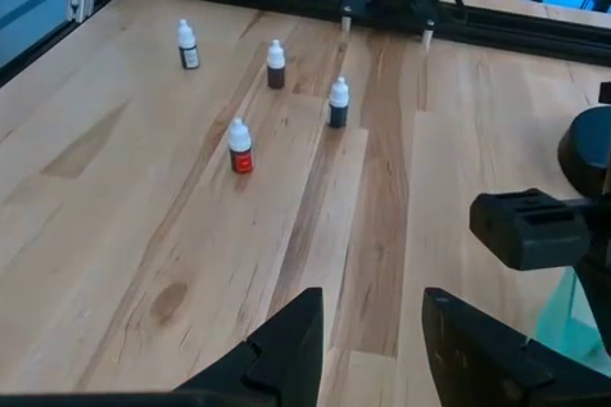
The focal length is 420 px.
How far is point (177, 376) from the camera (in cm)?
24.5
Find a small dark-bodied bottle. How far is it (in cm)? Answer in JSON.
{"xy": [275, 50], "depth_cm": 42.5}
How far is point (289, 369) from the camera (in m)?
0.066
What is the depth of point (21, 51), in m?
0.436
